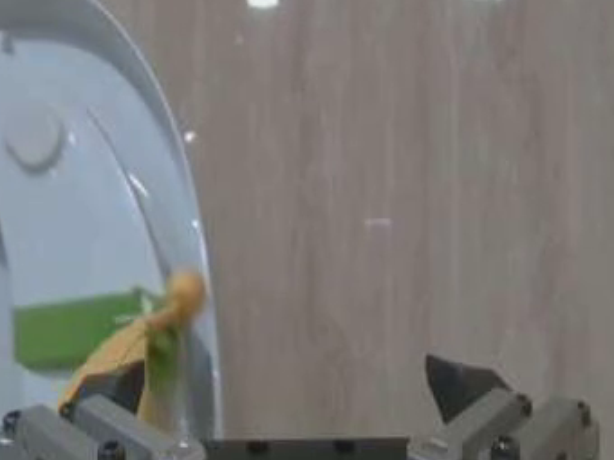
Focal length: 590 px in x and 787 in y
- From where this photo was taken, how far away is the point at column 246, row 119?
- Close to 0.593 m.
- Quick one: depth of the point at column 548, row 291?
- 0.550 m from the camera.
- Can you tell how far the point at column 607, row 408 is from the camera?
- Its depth is about 0.534 m.
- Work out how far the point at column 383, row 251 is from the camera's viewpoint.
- I'd estimate 0.567 m.
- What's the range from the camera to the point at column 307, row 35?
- The camera is 0.598 m from the point at column 307, row 35.
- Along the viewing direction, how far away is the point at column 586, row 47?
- The camera is 0.572 m from the point at column 586, row 47.
